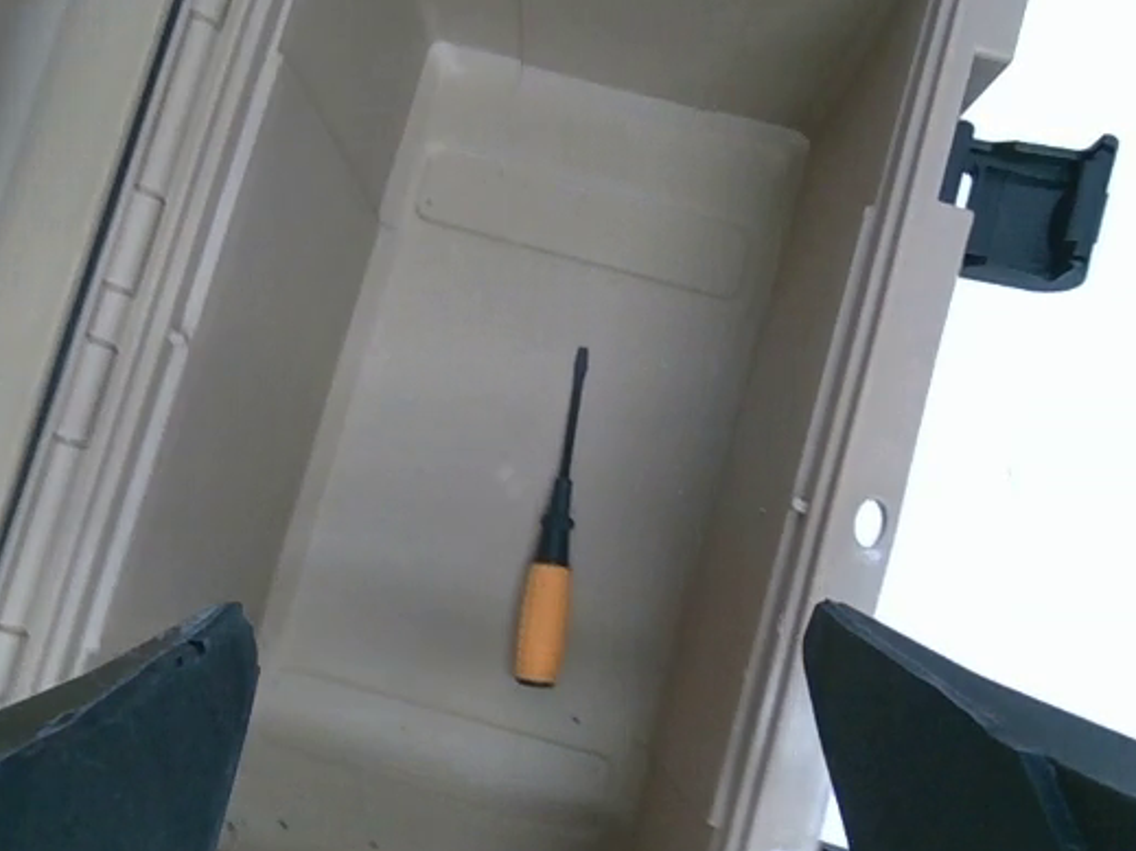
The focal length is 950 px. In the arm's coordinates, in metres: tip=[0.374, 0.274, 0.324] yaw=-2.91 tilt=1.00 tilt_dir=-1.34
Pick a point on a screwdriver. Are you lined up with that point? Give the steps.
Screwdriver: at (548, 576)
Where the gripper would land, going straight down: (541, 619)
Gap right in the picture: about 0.002 m
Gap up in the picture: about 0.019 m
Picture right, in the arm's axes = (cos(yaw), sin(yaw)) = (cos(-2.91), sin(-2.91)) = (-0.973, -0.230)
Picture up, in the arm's axes = (-sin(yaw), cos(yaw)) = (0.230, -0.973)
Move = gap right * picture right + gap up * picture up = 0.002 * (-0.973, -0.230) + 0.019 * (0.230, -0.973) = (0.002, -0.019) m
Target = tip + move = (0.374, 0.274) + (0.002, -0.019) = (0.376, 0.255) m
Length of the move = sqrt(0.002^2 + (-0.019)^2) = 0.019 m
Lined up (within 0.02 m)? 0.019 < 0.02, so yes
